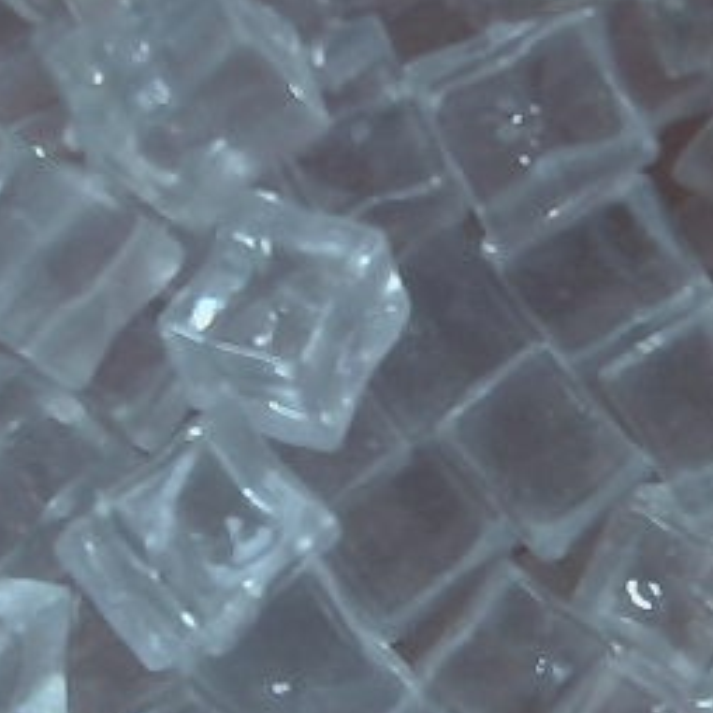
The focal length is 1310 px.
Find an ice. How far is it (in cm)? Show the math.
Location: (287, 318)
Edges: (238, 410), (335, 216)
Size in the image = √((335 - 238)² + (410 - 216)²) = 217 px
Physical size ≈ 2.6 cm
Distance from the camera = focal length · physical size / size in the image = 1310 · 2.6 / 217 = 15.7 cm
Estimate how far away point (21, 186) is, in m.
0.151
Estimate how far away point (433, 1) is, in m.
0.160
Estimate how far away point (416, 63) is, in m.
0.162
